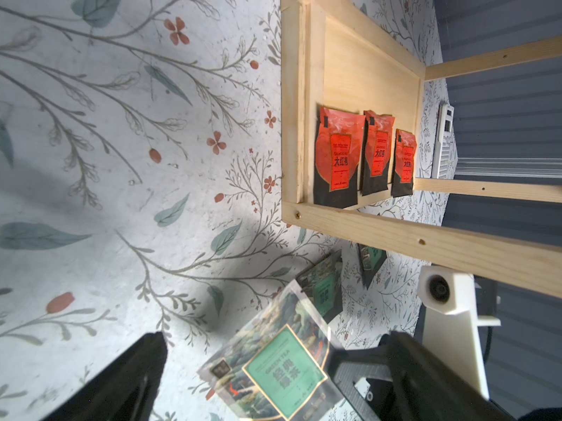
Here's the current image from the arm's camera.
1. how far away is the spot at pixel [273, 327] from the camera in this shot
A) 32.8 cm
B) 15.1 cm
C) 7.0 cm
B) 15.1 cm
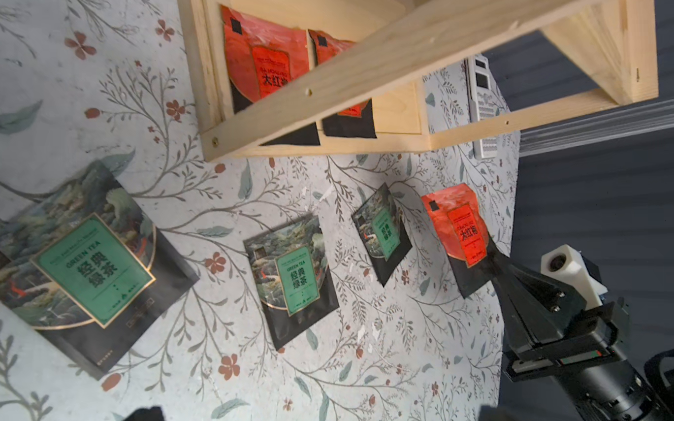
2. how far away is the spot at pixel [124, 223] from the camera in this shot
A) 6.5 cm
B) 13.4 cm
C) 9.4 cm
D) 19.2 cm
D) 19.2 cm
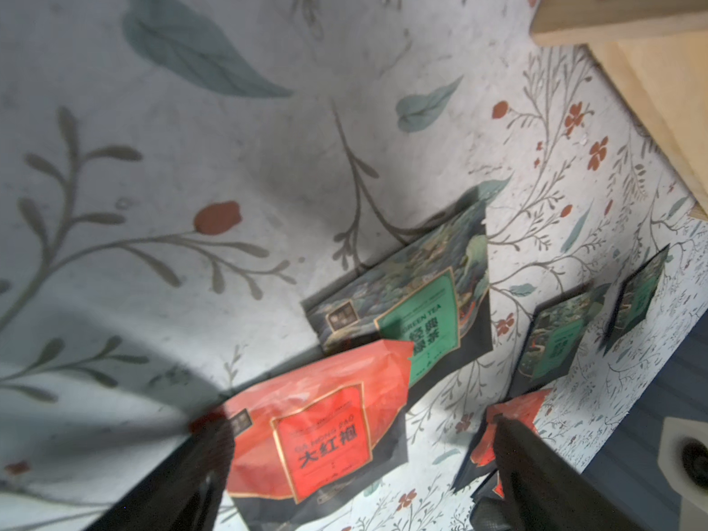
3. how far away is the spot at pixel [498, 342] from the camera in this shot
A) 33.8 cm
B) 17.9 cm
B) 17.9 cm
